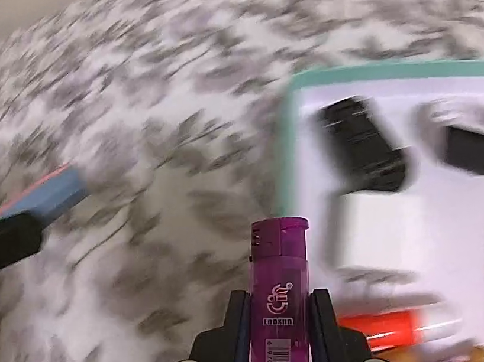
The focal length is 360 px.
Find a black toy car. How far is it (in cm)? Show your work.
Location: (363, 144)
Edges: (338, 160), (384, 137)
Span in pixels = √((384 − 338)² + (160 − 137)²) = 51 px
Actual span ≈ 3.0 cm
Depth = focal length × actual span / span in pixels = 360 × 3.0 / 51 = 21.2 cm
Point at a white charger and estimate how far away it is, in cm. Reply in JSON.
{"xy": [380, 233], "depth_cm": 17.2}
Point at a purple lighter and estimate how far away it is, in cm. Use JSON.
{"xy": [280, 328], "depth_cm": 11.1}
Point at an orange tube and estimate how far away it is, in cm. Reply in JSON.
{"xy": [380, 328], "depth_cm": 15.4}
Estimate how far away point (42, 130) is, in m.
0.34
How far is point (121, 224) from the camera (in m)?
0.25
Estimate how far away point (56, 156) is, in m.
0.31
